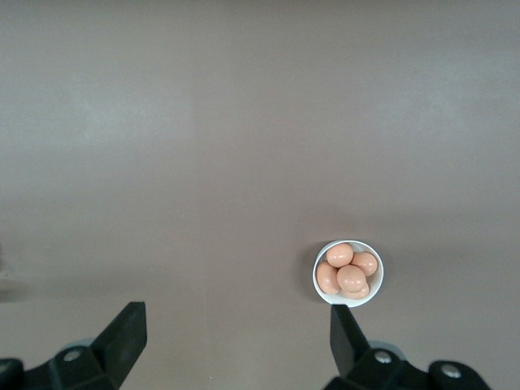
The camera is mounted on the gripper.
Edge to edge, the top egg at (340, 255) spans 5 cm.
